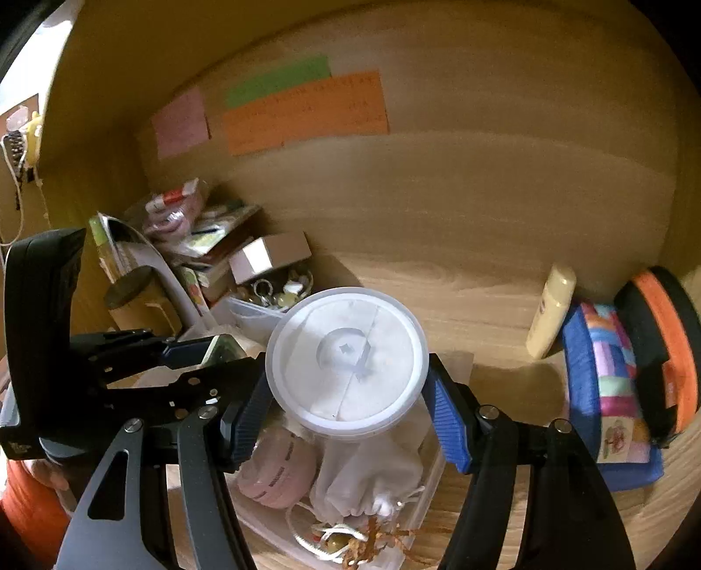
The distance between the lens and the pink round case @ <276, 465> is 14 centimeters.
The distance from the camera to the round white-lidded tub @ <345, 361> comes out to 10 centimeters.
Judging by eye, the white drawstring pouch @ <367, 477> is 12 centimeters from the camera.
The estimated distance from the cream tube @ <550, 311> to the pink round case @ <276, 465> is 26 centimeters.
